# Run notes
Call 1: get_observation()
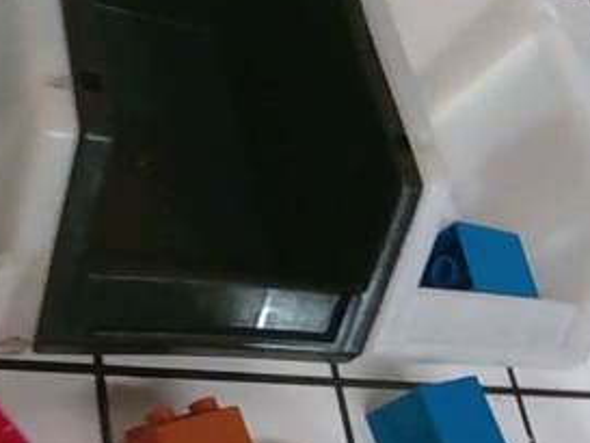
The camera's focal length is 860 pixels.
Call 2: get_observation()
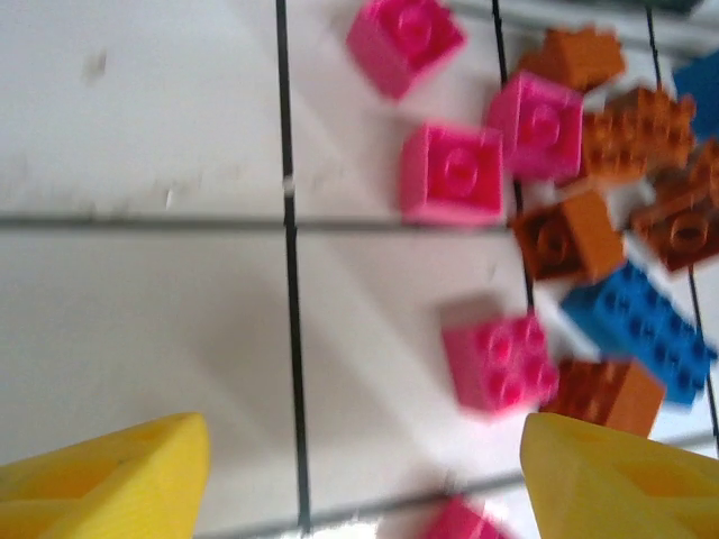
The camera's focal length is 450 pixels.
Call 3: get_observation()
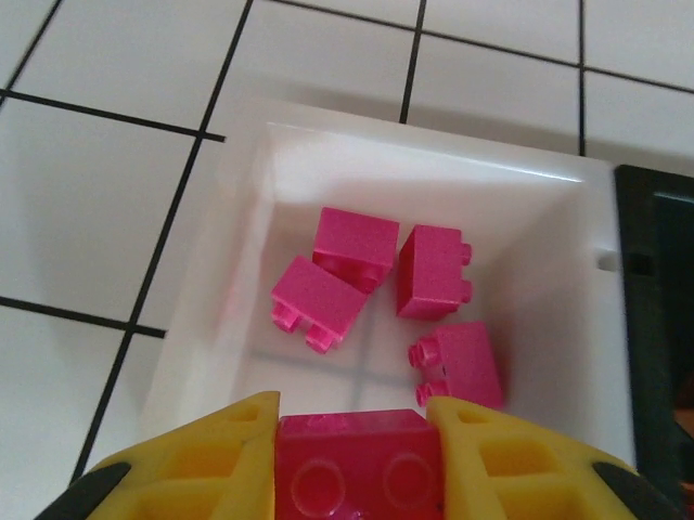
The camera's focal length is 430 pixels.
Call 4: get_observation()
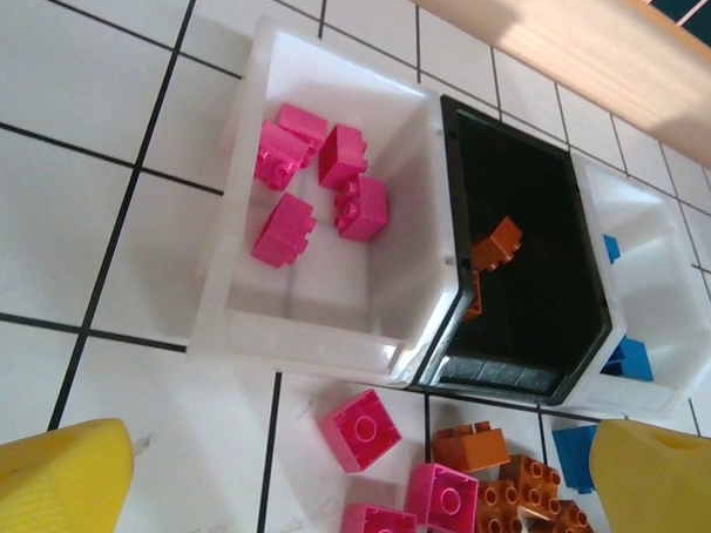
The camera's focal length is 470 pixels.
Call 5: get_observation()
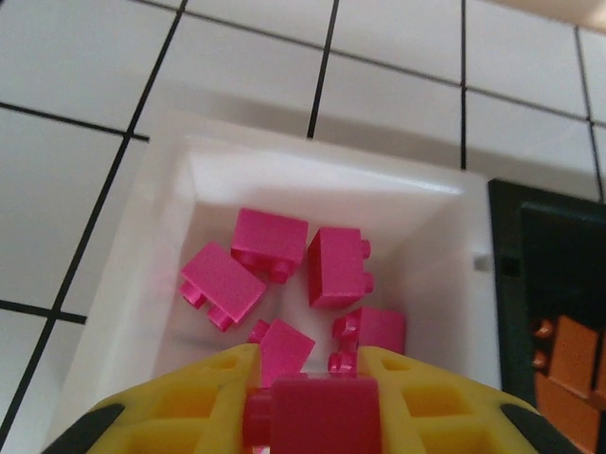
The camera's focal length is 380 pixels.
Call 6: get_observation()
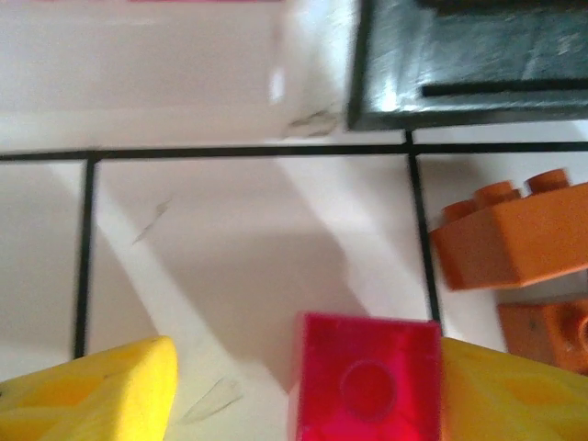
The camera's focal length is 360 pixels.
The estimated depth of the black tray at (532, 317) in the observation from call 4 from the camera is 33.6 cm.
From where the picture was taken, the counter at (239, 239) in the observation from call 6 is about 10.6 cm away.
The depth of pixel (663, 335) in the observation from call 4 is 36.7 cm.
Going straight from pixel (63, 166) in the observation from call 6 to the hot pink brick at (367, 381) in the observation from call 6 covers 10.2 cm.
